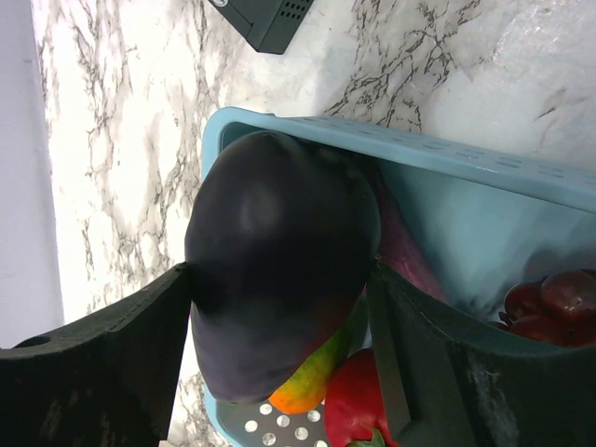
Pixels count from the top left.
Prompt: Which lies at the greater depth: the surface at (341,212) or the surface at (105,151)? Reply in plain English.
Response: The farther one is the surface at (105,151).

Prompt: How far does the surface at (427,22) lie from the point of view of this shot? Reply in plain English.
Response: 17.3 centimetres or so.

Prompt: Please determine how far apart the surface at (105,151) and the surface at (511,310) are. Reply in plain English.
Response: 36.9 centimetres

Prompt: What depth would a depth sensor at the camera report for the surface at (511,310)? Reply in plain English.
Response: Looks like 16.4 centimetres.

